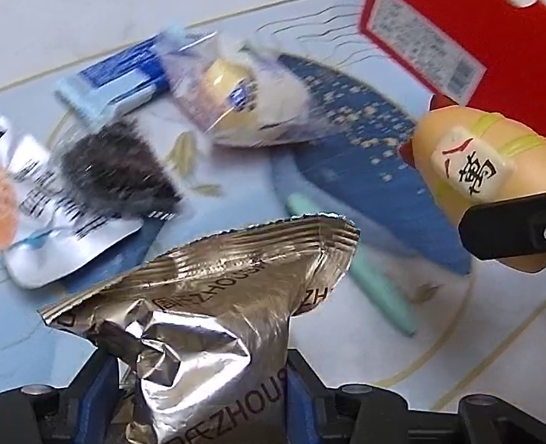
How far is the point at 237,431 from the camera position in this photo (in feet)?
0.411

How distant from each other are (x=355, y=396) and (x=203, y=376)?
3.8 cm

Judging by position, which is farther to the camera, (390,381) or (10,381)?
(390,381)

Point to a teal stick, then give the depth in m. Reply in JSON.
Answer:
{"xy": [378, 282], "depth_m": 0.269}

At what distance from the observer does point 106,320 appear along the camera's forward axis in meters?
0.130

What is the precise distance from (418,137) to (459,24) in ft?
0.573

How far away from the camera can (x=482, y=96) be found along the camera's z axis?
0.351 metres

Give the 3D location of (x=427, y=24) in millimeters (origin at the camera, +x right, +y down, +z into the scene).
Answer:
(106, -131, 360)

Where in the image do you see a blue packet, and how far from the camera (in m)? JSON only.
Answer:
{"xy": [118, 83], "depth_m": 0.310}

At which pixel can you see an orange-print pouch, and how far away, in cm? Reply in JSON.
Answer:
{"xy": [19, 205], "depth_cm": 24.8}

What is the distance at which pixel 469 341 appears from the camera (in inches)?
10.58

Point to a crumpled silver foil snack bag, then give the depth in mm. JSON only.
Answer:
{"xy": [209, 319], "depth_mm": 130}

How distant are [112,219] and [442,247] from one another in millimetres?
172

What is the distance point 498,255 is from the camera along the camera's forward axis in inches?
7.05

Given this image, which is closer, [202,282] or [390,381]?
[202,282]

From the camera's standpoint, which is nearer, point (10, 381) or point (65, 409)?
point (65, 409)

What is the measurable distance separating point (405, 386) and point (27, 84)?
0.270 metres

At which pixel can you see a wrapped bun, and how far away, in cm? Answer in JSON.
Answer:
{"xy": [247, 93], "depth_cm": 27.9}

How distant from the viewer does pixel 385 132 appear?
0.348m

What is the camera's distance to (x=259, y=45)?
1.243 feet

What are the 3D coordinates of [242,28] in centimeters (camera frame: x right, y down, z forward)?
(-2.0, -13.6, 38.7)

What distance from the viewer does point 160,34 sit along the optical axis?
1.152 ft
